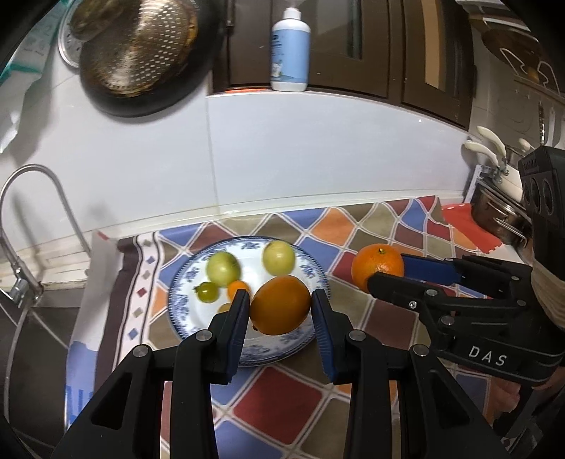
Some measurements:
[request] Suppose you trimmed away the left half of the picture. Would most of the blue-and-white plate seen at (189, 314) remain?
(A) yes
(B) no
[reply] B
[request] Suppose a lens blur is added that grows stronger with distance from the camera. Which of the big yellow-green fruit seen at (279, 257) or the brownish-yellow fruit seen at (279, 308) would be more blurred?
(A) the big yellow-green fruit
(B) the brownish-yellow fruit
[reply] A
